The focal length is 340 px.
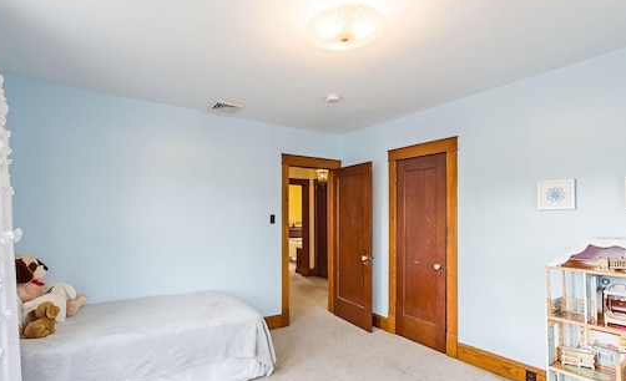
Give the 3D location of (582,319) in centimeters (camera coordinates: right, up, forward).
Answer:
(179, -87, 235)

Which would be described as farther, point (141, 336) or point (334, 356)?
point (334, 356)

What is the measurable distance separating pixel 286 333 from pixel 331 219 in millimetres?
1741

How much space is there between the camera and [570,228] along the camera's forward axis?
2620 millimetres

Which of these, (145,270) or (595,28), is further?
(145,270)

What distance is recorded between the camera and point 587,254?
7.99 feet

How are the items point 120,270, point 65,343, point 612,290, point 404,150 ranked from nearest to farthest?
point 65,343
point 612,290
point 120,270
point 404,150

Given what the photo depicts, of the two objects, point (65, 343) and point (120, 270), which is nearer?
point (65, 343)

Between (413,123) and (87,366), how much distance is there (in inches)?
142

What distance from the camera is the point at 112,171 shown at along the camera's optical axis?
302cm

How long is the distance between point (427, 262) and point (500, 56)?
1993 millimetres

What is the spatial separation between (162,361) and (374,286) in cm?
263

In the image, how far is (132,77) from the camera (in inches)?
104

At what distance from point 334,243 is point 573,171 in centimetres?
275

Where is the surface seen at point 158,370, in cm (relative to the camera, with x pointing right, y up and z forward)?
(-110, -128, 223)

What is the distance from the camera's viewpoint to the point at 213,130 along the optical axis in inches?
143

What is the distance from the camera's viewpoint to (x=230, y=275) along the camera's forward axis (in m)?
3.64

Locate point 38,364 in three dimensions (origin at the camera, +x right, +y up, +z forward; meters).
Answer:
(-1.66, -1.05, 1.82)

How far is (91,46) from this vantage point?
2.14 metres

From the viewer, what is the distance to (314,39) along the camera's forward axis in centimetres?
187

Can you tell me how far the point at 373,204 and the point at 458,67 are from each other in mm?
1916

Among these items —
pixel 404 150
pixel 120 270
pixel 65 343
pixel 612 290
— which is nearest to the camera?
pixel 65 343

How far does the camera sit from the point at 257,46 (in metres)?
2.20
